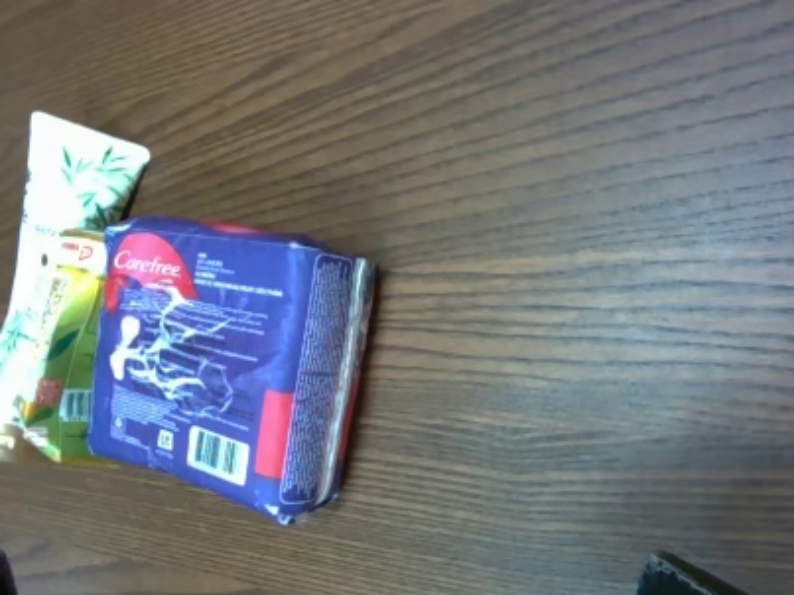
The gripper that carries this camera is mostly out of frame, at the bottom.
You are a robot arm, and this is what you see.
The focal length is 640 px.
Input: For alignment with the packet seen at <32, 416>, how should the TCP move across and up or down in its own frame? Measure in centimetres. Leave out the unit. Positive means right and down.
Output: [-15.7, 10.3]
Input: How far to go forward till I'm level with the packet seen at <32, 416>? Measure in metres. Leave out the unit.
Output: 0.224
